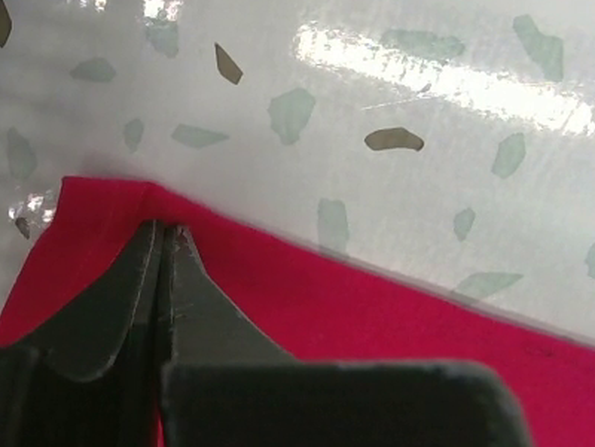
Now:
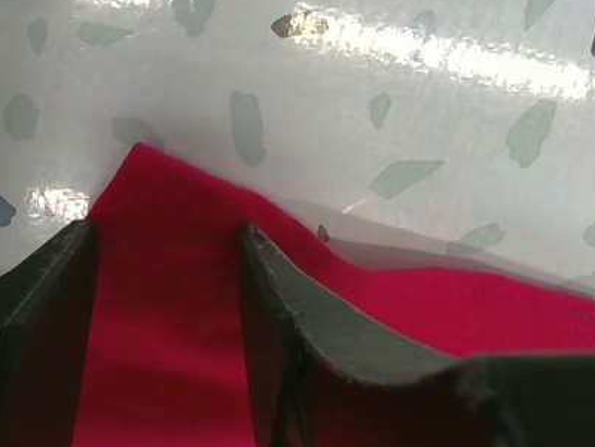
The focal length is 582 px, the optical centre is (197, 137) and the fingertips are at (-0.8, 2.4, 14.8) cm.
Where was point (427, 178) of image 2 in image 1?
[505, 290]
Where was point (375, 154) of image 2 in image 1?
[456, 265]
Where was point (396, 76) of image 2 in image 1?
[482, 193]
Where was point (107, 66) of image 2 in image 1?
[200, 167]
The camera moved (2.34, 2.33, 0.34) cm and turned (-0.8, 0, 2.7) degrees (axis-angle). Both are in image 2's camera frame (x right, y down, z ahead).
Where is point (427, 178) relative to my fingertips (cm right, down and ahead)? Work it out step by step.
Same point in image 1: (505, 290)
Lens distortion: small
With the camera's turn undone = (505, 290) rotated by (0.8, 0, -2.7) degrees = (511, 267)
Parallax in y = 267 − 178 = 89 px
Pixels from centre = 267 − 137 = 130 px
Depth = (focal length × move down − pixels from centre × move ahead) / parallax = (582 × 2.33 − 130 × 0.34) / 89 = (1356.06 − 44.2) / 89 = 1311.86 / 89 = 14.7 cm
Right of the camera = (x − centre x) × depth / focal length = (427 − 197) × 14.7 / 582 = 5.8 cm
Down from the camera = (y − centre y) × depth / focal length = (178 − 137) × 14.7 / 582 = 1.0 cm
Offset = (right, down, depth) − fingertips = (5.8, 1.0, 14.7) − (-0.8, 2.4, 14.8) = (6.6, -1.4, -0.1) cm
Would the fingertips close on that exact spot? no
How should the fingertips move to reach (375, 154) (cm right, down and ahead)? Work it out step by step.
Same point in image 1: (456, 265)
Lens distortion: small
With the camera's turn undone = (456, 265) rotated by (0.8, 0, -2.7) degrees = (461, 244)
Parallax in y = 244 − 154 = 90 px
Pixels from centre = 244 − 137 = 107 px
Depth = (focal length × move down − pixels from centre × move ahead) / parallax = (582 × 2.33 − 107 × 0.34) / 90 = (1356.06 − 36.38) / 90 = 1319.68 / 90 = 14.7 cm
Right of the camera = (x − centre x) × depth / focal length = (375 − 197) × 14.7 / 582 = 4.5 cm
Down from the camera = (y − centre y) × depth / focal length = (154 − 137) × 14.7 / 582 = 0.4 cm
Offset = (right, down, depth) − fingertips = (4.5, 0.4, 14.7) − (-0.8, 2.4, 14.8) = (5.3, -2.0, -0.1) cm
Would the fingertips close on that exact spot? no
